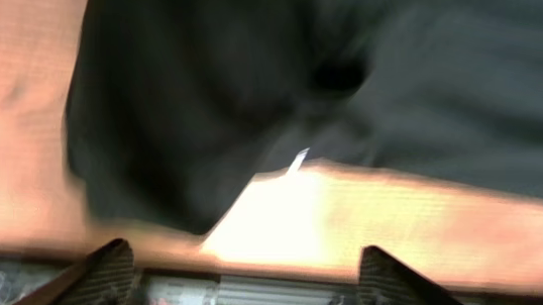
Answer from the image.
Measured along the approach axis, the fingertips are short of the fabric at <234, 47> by 5.2in.
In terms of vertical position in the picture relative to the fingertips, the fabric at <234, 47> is further up.
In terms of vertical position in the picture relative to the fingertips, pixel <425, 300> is further down.
